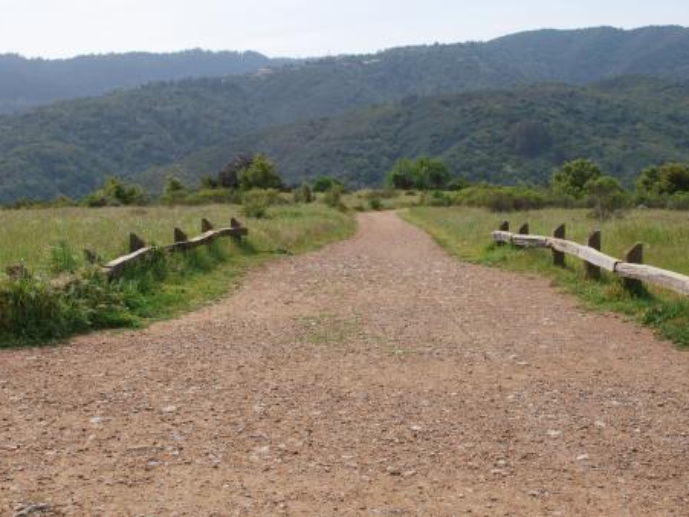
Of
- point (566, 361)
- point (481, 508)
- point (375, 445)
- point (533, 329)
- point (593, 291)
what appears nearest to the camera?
point (481, 508)

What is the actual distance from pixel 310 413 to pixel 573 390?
7.96 ft

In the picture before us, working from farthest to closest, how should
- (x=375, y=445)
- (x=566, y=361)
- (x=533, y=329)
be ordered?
(x=533, y=329)
(x=566, y=361)
(x=375, y=445)

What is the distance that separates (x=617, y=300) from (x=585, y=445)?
6039 millimetres

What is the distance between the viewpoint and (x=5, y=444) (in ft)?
17.1

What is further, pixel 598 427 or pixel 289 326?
pixel 289 326

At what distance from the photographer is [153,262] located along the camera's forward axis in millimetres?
12567

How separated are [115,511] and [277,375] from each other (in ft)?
9.80

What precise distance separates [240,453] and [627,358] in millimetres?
4611

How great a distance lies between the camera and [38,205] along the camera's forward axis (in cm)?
5334

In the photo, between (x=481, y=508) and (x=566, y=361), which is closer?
(x=481, y=508)

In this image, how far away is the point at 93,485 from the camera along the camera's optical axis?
14.8 feet

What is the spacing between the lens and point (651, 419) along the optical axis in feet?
18.7

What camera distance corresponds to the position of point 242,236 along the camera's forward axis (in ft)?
62.2

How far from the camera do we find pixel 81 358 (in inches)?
304

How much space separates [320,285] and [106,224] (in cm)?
1141

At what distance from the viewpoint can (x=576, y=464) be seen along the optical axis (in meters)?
4.82

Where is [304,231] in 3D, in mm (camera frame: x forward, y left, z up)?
(23723, 1278, 865)

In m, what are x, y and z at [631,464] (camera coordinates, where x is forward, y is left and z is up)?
(4.81, -1.93, -1.38)

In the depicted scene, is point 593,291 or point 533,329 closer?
point 533,329

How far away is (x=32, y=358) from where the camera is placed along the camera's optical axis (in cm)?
765

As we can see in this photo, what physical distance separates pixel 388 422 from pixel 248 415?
113 centimetres

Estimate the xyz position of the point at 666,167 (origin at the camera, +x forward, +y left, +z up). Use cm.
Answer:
(6546, -2961, 836)
